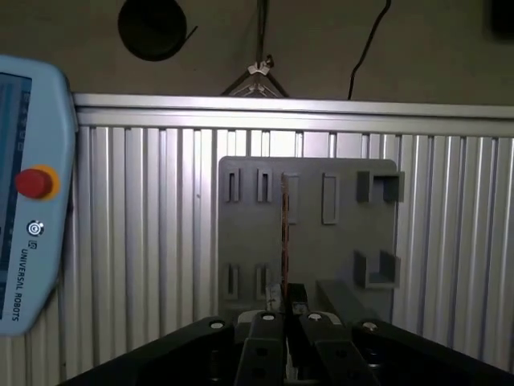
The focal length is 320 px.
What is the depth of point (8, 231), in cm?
33.4
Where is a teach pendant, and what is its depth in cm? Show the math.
Pixel: (24, 266)
Opposite edges: (38, 61), (38, 314)
Apparent size = 314 - 61 = 253 px
Real size: about 26.8 cm
Distance from the camera = focal length * real size / apparent size = 320 * 26.8 / 253 = 33.9 cm
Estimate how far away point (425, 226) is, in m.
0.38
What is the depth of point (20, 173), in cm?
30.7
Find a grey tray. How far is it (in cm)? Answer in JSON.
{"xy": [337, 242], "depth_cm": 37.3}
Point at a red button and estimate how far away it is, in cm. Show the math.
Pixel: (34, 182)
Opposite edges: (34, 169), (34, 199)
Apparent size = 199 - 169 = 30 px
Real size: about 2.9 cm
Distance from the camera = focal length * real size / apparent size = 320 * 2.9 / 30 = 30.9 cm
